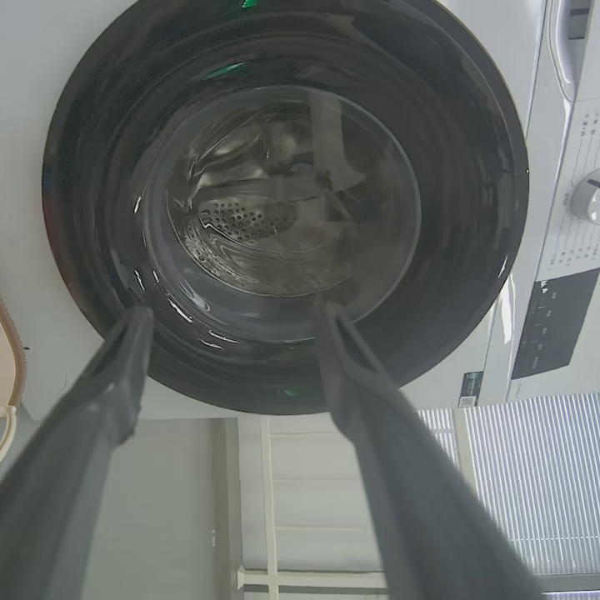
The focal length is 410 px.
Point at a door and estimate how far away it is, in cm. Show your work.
Location: (470, 209)
Endpoints: (43, 207), (527, 207)
Size in the image = 527 - 43 = 484 px
Physical size: about 49.3 cm
Distance from the camera = focal length * physical size / size in the image = 410 * 49.3 / 484 = 41.8 cm
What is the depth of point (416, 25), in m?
0.325
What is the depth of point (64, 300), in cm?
54.4
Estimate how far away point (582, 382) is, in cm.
57.3
